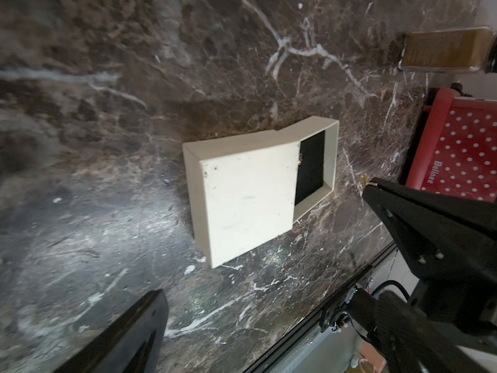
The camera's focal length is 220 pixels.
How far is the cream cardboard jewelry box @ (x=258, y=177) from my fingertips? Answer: Approximately 7.8 centimetres
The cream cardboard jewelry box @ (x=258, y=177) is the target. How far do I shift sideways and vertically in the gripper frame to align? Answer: Left: 0.8 centimetres, up: 2.1 centimetres
